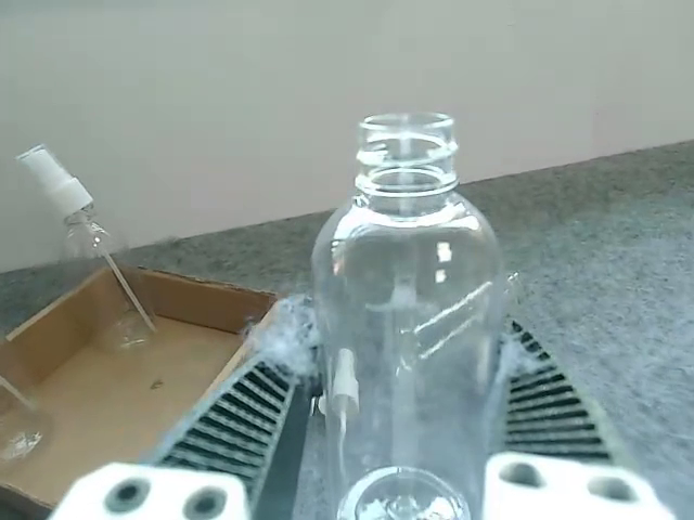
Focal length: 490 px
Operator: Depth to the pale wall at x=325, y=64, please.
[A] 83.7 cm [B] 11.1 cm [C] 21.8 cm [D] 42.7 cm
Robot: D
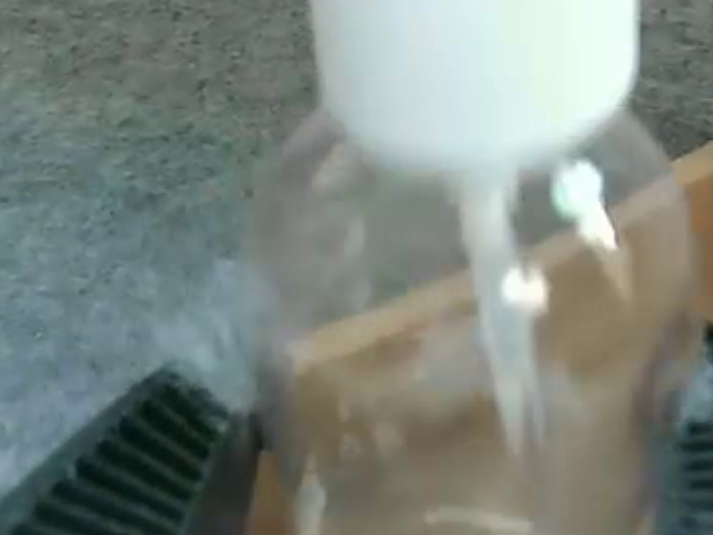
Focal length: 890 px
Operator: Depth to pixel x=18, y=324, please.
[A] 18.2 cm [B] 34.3 cm [C] 64.7 cm
Robot: A
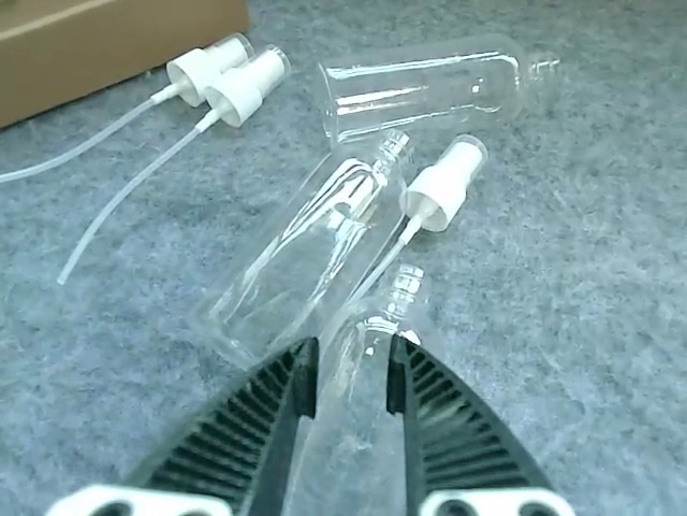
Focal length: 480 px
Operator: Depth to the uncapped bottle at x=369, y=333, please.
[A] 9.7 cm [B] 18.1 cm
Robot: B
